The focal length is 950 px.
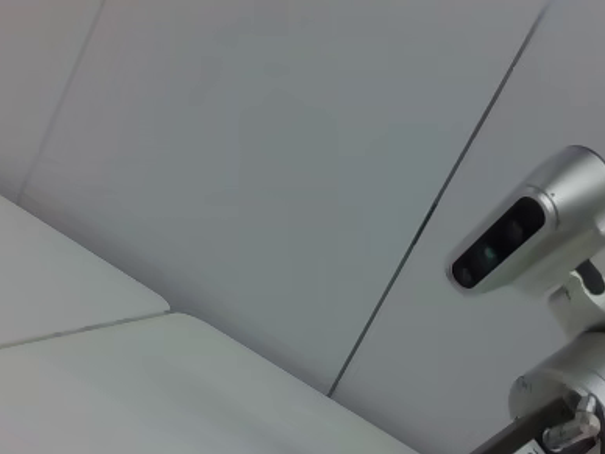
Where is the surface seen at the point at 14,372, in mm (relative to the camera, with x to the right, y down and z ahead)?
(-185, 93, 597)

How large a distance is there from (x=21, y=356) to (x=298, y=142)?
1.209 ft

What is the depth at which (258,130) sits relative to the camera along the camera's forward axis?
0.905 metres

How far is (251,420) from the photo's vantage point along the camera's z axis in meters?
0.724

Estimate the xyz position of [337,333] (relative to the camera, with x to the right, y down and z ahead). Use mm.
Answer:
(33, 100, 893)

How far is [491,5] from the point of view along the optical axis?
844 mm

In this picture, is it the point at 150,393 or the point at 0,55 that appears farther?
the point at 0,55

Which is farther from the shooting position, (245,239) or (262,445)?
(245,239)

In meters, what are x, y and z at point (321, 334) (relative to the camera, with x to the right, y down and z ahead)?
(0.019, 0.102, 0.897)

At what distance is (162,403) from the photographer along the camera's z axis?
669 millimetres

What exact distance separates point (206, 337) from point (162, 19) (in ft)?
1.022

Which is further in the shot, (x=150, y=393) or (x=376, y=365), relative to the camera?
(x=376, y=365)

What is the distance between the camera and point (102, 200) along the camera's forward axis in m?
0.954

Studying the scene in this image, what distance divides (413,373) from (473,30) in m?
0.307

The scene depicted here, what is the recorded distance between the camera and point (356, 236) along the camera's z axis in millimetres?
885

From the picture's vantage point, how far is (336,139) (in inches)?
34.88

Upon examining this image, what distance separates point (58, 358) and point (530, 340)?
41.7 centimetres

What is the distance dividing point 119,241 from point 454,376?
0.355 metres

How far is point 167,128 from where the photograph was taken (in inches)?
36.61

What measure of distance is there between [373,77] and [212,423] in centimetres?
36.1

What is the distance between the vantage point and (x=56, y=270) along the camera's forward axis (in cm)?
82.4
